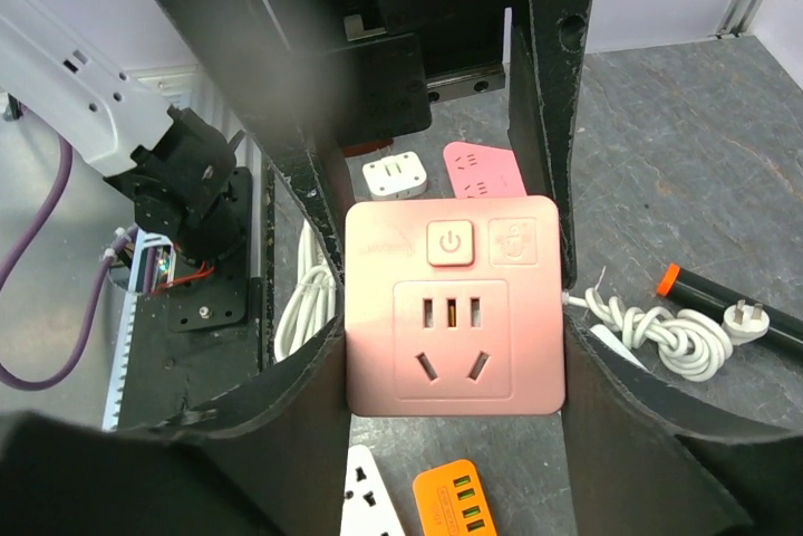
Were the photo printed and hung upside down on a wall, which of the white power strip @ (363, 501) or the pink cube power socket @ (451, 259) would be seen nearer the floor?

the pink cube power socket

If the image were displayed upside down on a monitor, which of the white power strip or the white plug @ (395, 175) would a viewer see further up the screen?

the white power strip

